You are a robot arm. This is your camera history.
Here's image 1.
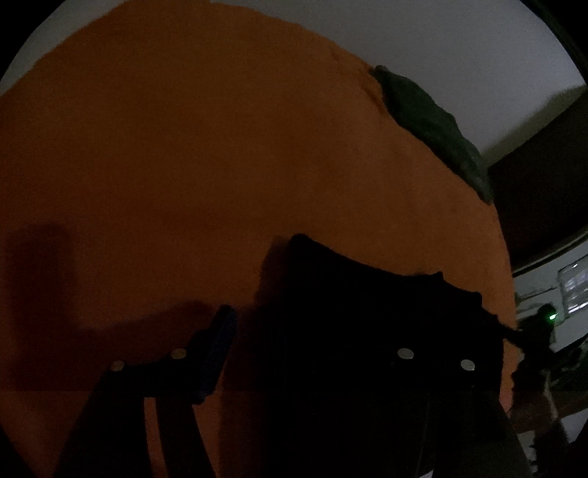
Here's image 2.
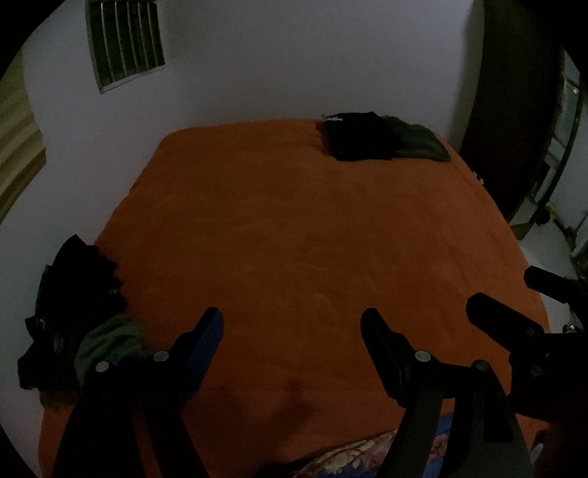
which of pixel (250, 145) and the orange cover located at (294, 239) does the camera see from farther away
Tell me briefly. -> Pixel (250, 145), by depth.
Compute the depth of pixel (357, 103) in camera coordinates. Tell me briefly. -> Roughly 956 millimetres from the viewpoint.
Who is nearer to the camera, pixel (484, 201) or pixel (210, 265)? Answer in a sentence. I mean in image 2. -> That would be pixel (210, 265).
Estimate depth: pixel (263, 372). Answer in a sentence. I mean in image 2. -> That's 283 millimetres.
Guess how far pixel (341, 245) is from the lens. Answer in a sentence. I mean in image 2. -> The camera is 434 millimetres from pixel (341, 245).
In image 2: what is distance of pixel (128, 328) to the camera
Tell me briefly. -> About 282 millimetres from the camera.
